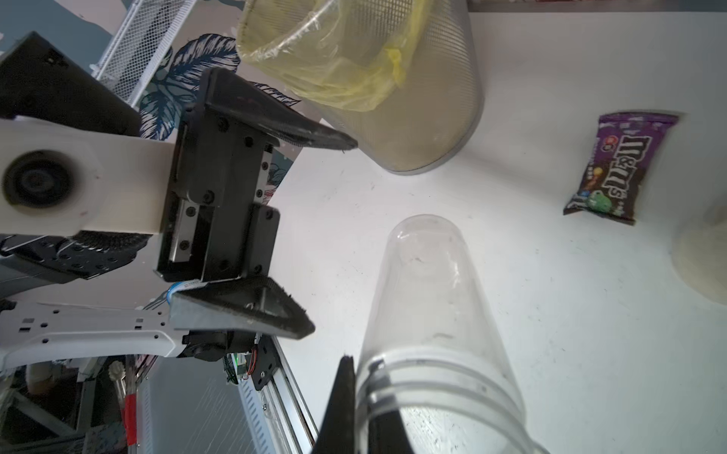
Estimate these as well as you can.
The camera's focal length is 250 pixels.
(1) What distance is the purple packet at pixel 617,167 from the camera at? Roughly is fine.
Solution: around 11 in
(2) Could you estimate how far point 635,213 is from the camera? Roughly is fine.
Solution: around 11 in
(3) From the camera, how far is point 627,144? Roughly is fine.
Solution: around 11 in
